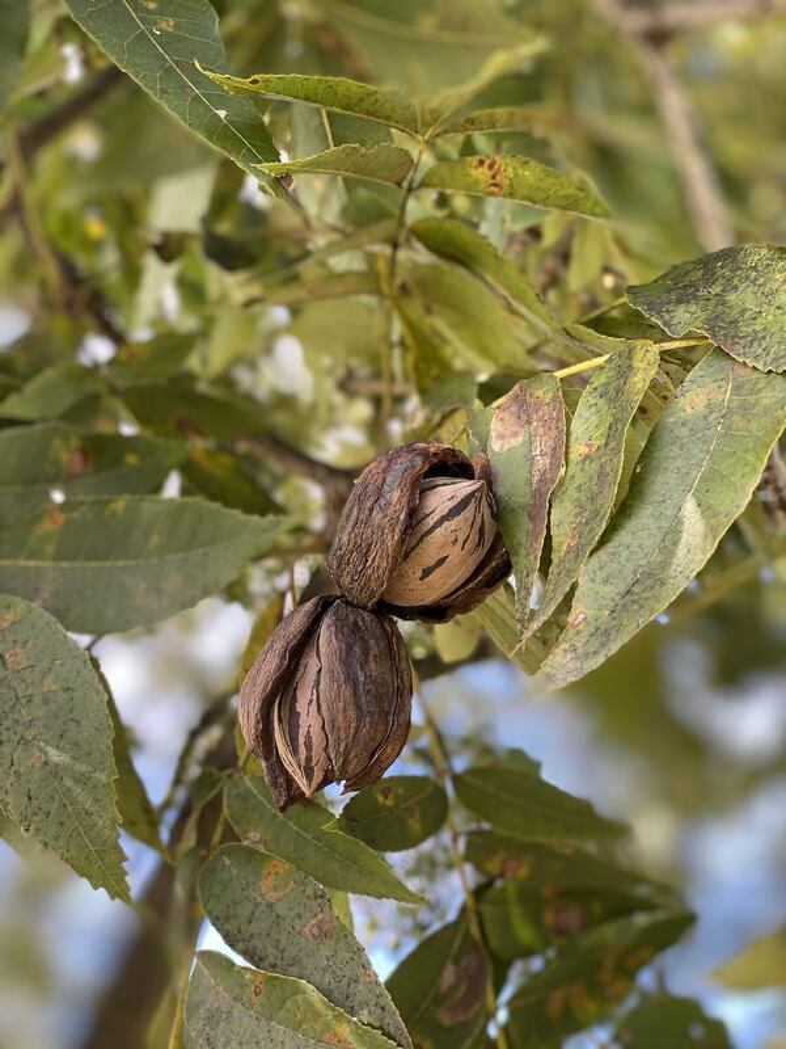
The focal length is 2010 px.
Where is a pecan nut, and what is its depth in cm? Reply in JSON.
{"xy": [326, 699], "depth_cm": 43.6}
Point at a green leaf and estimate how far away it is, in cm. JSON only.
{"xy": [594, 468], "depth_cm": 43.8}
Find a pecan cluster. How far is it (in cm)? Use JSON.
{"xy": [355, 631], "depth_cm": 44.3}
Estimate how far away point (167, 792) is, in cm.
56.5
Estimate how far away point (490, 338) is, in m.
0.571
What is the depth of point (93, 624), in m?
0.532
